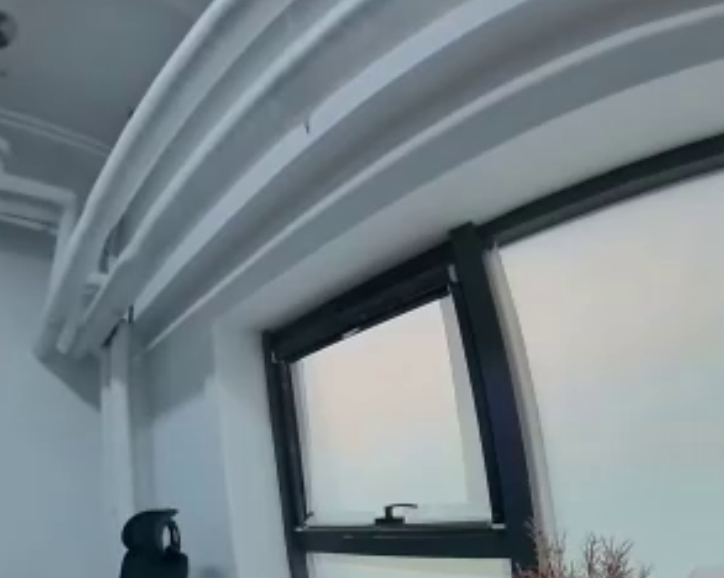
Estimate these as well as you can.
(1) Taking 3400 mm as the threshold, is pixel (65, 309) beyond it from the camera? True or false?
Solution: False
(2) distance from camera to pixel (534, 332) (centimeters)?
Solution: Around 104.3 cm.
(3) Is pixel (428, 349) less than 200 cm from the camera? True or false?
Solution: True
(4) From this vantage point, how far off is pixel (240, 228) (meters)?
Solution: Approximately 1.344 m.
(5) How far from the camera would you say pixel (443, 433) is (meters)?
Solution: The camera is 1.083 m from pixel (443, 433).
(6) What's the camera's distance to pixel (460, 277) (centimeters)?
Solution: Estimated at 112.2 cm.
